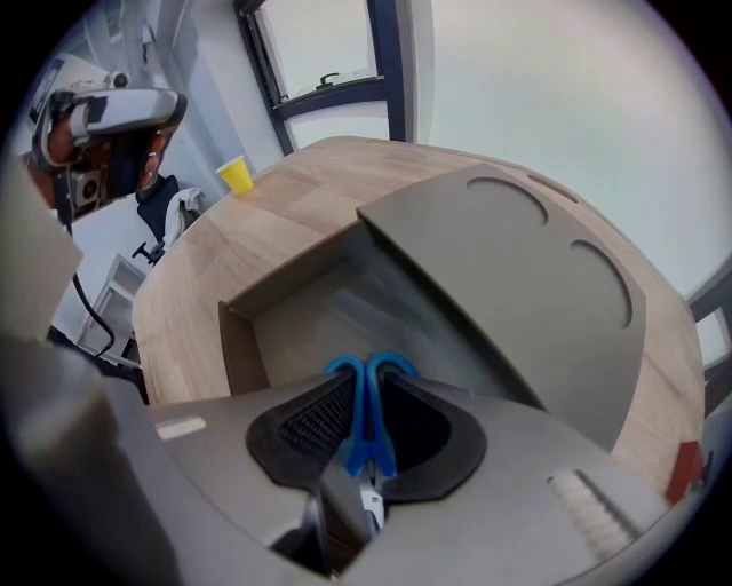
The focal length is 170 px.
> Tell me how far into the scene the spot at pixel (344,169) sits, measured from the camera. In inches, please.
Around 11.4 in
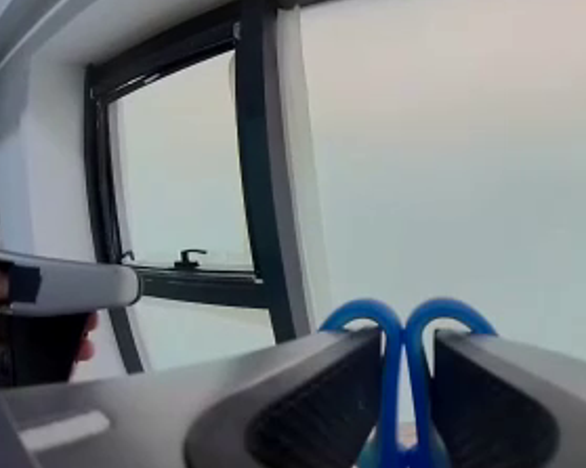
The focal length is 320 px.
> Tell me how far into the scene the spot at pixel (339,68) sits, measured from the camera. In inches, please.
Around 32.0 in
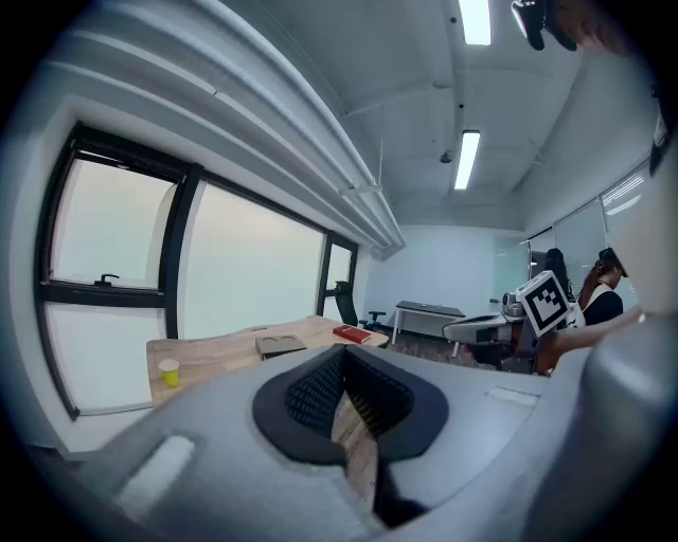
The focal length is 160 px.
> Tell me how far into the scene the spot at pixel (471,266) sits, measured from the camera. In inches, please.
Around 109.4 in
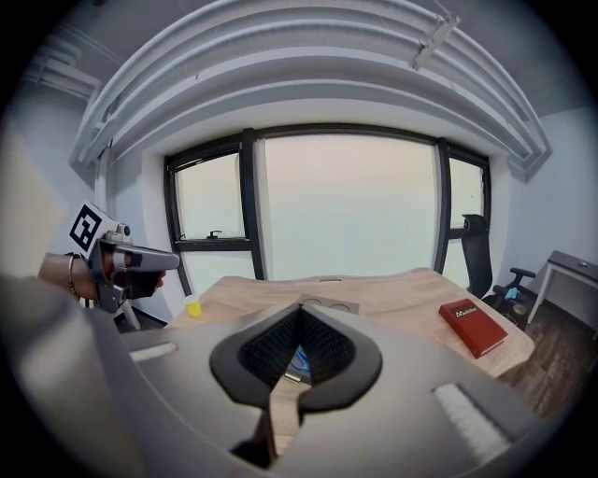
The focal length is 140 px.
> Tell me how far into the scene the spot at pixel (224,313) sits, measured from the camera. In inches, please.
Around 20.6 in
